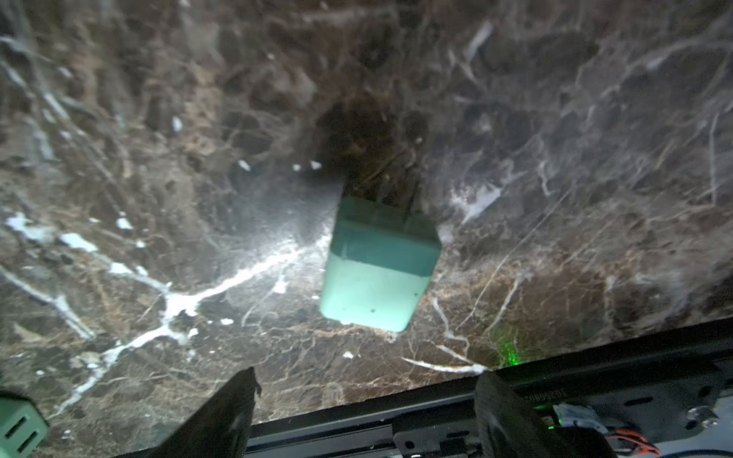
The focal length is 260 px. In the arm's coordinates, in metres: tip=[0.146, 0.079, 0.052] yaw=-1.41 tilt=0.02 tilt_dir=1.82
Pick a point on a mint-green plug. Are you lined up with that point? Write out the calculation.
Mint-green plug: at (377, 269)
Going straight down, the gripper lands at: (366, 293)
Error right in the picture ≈ 0.004 m
Error up in the picture ≈ 0.033 m
Picture right, in the arm's axes = (cos(yaw), sin(yaw)) = (cos(-1.41), sin(-1.41)) = (0.160, -0.987)
Picture up, in the arm's axes = (-sin(yaw), cos(yaw)) = (0.987, 0.160)
Move = error right · picture right + error up · picture up = 0.004 · (0.160, -0.987) + 0.033 · (0.987, 0.160) = (0.033, 0.001) m
New position = tip + move = (0.146, 0.079) + (0.033, 0.001) = (0.179, 0.080) m
Distance to move = √(0.033² + 0.001²) = 0.033 m
Lined up (within 0.02 m)? 0.033 ≥ 0.02, so no
